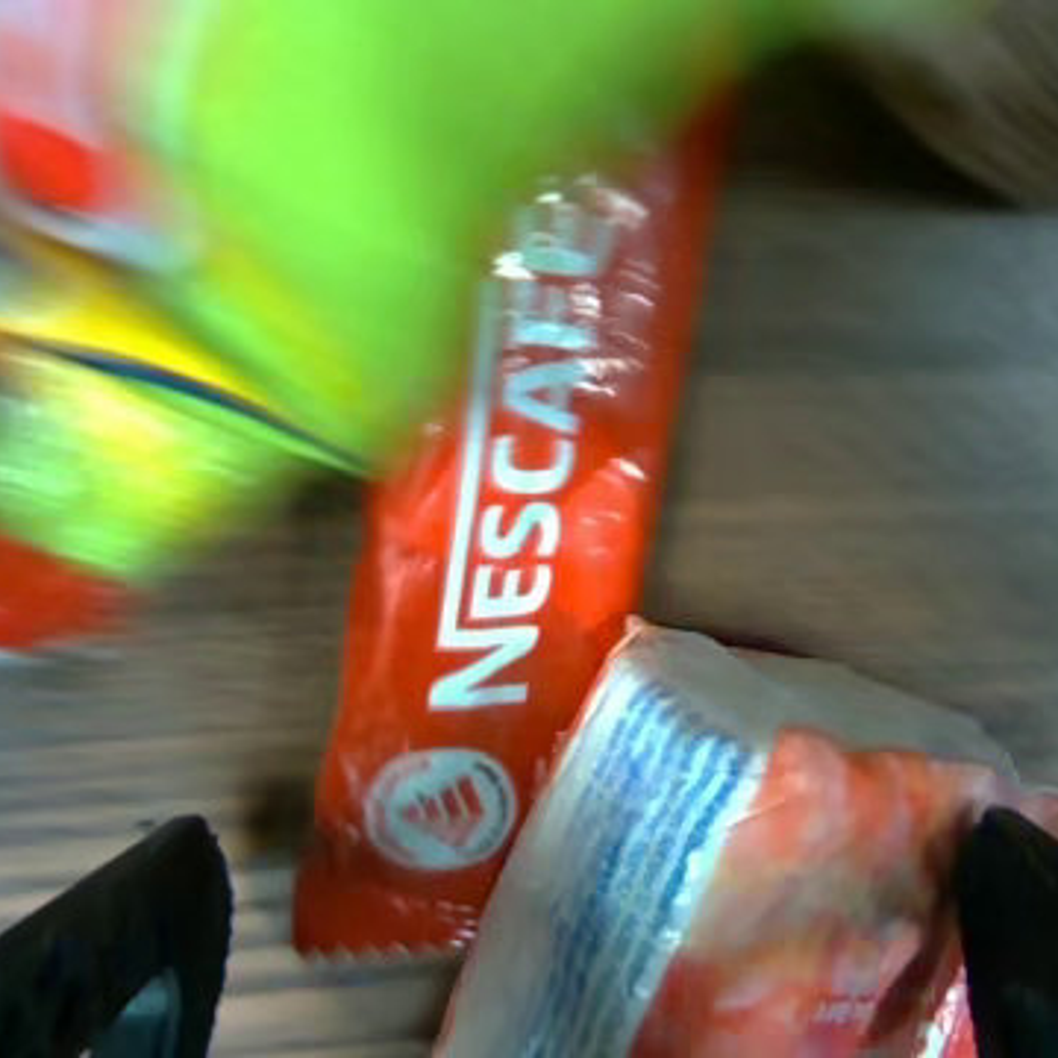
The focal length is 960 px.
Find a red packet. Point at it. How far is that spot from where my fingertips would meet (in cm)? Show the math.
Where the fingertips would meet: at (591, 869), depth ≈ 9.5 cm
Red packet: at (515, 512), depth ≈ 9.3 cm
Ahead = object depth - fingertip depth = 9.3 - 9.5 = -0.2 cm
Right of the fingertips ≈ -0.7 cm
Down from the fingertips ≈ -3.6 cm
Straight-line distance = √(ahead² + right² + down²) = √((-0.2)² + (-0.7)² + (-3.6)²) = 3.7 cm
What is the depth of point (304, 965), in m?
0.112
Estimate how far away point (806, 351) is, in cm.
10.2
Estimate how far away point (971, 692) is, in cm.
11.4
